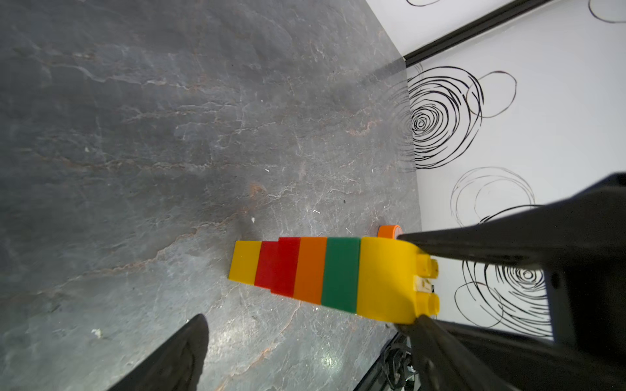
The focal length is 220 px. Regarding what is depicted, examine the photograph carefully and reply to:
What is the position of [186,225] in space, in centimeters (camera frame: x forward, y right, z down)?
(16.8, -9.5, 2.0)

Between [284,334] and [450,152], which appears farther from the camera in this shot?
[450,152]

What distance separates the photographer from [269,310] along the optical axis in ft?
0.72

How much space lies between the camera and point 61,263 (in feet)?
0.39

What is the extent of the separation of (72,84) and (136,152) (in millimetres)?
44

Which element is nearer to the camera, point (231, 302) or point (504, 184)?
point (231, 302)

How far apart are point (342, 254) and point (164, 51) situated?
19.4cm

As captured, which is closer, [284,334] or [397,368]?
[284,334]

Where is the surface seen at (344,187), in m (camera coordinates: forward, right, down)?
(0.352, 0.054, -0.017)

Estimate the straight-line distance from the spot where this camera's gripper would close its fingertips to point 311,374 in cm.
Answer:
21.6

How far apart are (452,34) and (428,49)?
2.63 inches

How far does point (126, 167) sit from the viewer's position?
14.3 centimetres

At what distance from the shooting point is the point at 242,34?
0.23 metres

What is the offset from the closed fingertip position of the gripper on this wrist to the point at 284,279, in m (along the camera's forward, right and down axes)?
(0.032, -0.016, -0.006)

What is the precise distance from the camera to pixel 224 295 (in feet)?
0.61

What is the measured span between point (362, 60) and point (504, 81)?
0.47 metres

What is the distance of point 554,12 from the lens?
1.837 feet

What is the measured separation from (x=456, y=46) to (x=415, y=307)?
0.88 m

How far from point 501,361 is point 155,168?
21.0cm

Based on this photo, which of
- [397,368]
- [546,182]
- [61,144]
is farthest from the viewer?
[546,182]

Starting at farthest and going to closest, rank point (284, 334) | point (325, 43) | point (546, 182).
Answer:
point (546, 182), point (325, 43), point (284, 334)

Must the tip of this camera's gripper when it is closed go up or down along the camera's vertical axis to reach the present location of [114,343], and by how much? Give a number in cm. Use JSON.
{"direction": "down", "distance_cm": 3.1}

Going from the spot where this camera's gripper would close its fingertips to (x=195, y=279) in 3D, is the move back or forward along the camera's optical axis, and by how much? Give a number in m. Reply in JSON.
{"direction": "forward", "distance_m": 0.074}

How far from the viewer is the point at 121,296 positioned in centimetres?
13.5

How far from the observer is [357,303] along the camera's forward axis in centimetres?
9.6

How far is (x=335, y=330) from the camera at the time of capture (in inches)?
11.78

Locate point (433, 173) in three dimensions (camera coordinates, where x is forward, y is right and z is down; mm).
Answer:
(724, 408, -76)
